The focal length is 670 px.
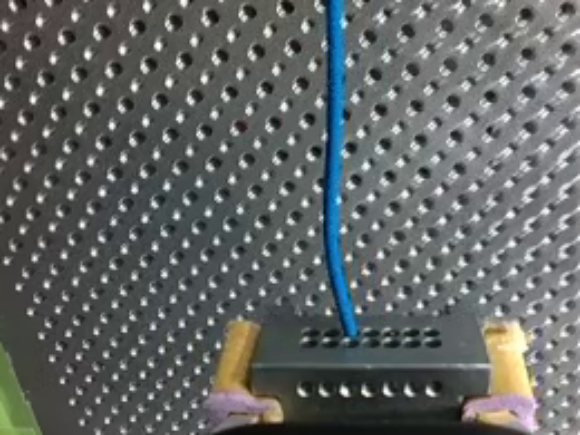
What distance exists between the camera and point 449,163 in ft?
1.230

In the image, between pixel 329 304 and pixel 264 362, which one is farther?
pixel 329 304

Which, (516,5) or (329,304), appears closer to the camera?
(516,5)

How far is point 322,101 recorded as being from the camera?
374 mm

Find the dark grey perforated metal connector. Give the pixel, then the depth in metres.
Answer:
[369,387], 0.109 metres

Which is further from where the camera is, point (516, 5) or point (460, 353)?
point (516, 5)

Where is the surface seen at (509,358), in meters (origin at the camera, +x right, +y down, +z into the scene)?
(0.040, 0.025, 0.117)

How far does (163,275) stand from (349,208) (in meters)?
0.130

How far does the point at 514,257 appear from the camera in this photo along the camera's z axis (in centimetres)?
39.4

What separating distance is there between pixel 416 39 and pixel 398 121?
46mm

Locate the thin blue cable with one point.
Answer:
(335, 132)

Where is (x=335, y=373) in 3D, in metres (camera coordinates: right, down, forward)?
(0.007, 0.025, 0.108)

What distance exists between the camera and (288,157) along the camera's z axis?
1.277 feet

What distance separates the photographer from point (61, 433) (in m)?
0.520

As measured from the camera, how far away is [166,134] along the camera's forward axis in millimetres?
397

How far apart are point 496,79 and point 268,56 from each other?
12.1cm

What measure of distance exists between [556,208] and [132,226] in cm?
25.5

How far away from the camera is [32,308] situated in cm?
47.0

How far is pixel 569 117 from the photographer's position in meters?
0.353
